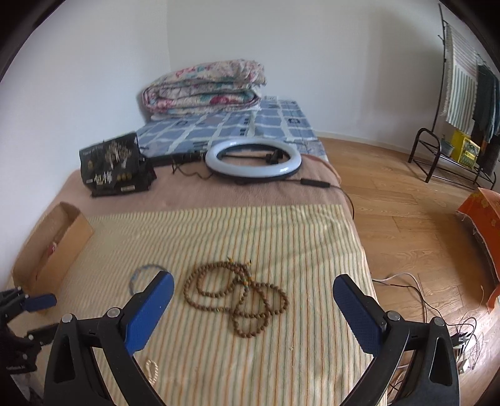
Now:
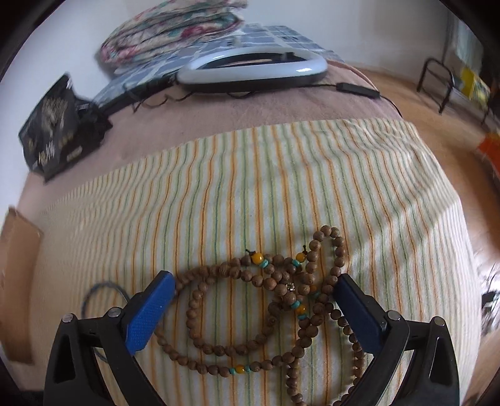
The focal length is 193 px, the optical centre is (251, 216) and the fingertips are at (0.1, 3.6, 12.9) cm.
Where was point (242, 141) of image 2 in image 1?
[235, 213]
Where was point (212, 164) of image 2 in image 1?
[219, 223]
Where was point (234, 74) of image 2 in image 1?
[238, 169]
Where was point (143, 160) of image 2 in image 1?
[182, 212]
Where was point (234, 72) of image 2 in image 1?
[238, 169]
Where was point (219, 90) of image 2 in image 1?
[228, 178]
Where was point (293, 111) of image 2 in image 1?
[266, 198]
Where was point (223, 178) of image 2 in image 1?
[222, 230]
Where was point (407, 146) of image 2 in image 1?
[328, 221]
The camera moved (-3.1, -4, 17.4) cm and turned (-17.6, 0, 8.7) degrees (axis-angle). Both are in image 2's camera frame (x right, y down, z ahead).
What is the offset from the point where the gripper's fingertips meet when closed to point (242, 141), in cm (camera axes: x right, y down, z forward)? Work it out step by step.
In image 1: (235, 213)
Lens distortion: small
Without the rotation = (235, 213) rotated by (17.6, 0, -8.7) degrees = (229, 154)
Shift in x = 229 − 242 = -13 px
Pixels from centre = 229 − 251 = -22 px
Depth = (focal length × move right − pixels from centre × move ahead) ÷ shift = (193 × (-3.1) − (-22) × 17.4) ÷ (-13) = (-598.3 − (-382.8)) ÷ (-13) = -215.5 ÷ (-13) = 16.6 cm
Right of the camera ≈ -0.8 cm
Down from the camera ≈ -6.9 cm
From the fingertips = (right, down, depth) − fingertips = (-0.8, -6.9, 16.6) − (0.1, 3.6, 12.9) = (-0.9, -10.5, 3.7) cm
Is that point where the fingertips would close? no
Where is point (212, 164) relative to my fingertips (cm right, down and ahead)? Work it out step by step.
In image 1: (219, 223)
Lens distortion: small
Without the rotation = (219, 223) rotated by (17.6, 0, -8.7) degrees = (215, 168)
Shift in y = 168 − 164 = 4 px, too small to triangulate
Estimated depth ≈ 15.3 cm
Right of the camera ≈ -3.2 cm
Down from the camera ≈ -4.3 cm
From the fingertips = (right, down, depth) − fingertips = (-3.2, -4.3, 15.3) − (0.1, 3.6, 12.9) = (-3.3, -7.9, 2.4) cm
Is that point where the fingertips would close? no
